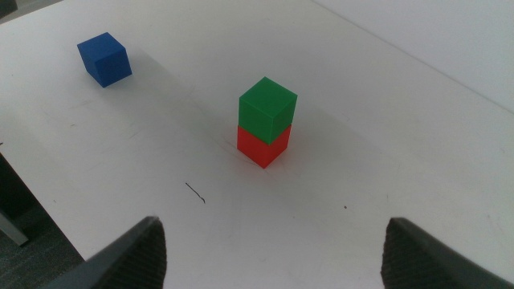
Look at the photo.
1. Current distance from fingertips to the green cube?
29.9cm
